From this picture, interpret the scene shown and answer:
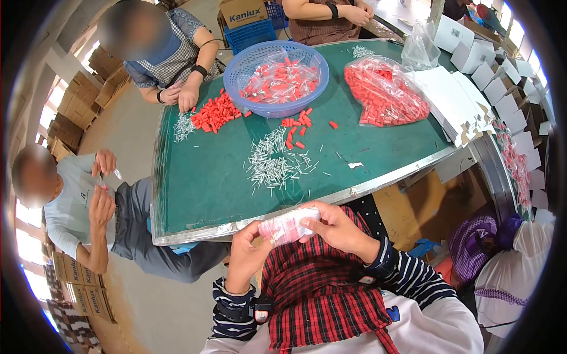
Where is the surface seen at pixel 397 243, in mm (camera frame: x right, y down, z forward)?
(718, 456, 910)

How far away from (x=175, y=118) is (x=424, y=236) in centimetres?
150.3

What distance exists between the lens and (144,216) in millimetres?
661

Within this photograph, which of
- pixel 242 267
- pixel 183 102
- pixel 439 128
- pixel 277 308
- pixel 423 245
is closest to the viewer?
pixel 242 267

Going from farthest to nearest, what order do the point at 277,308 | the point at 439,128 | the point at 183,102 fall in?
the point at 183,102, the point at 439,128, the point at 277,308

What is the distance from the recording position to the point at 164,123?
589 mm

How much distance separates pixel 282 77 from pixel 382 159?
1.139ft

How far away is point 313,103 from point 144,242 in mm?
888

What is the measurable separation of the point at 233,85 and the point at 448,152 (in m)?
0.637

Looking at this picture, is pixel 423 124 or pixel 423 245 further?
pixel 423 245

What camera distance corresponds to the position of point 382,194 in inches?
41.19

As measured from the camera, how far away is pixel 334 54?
1.866ft

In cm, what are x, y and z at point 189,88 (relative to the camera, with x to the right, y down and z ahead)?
(-32.9, -28.6, 52.3)

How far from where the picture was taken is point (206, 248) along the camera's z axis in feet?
2.408

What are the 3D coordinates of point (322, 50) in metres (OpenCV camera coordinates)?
(0.153, -0.475, 0.588)

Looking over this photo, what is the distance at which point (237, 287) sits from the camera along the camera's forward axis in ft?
0.815

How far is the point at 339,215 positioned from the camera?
0.280 metres

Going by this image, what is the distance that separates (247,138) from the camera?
48.5cm

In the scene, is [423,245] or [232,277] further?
[423,245]

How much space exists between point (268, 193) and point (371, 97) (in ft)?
1.225

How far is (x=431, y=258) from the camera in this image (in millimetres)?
789

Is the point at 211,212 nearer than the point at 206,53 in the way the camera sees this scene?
Yes

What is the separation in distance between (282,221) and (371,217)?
33.9 cm
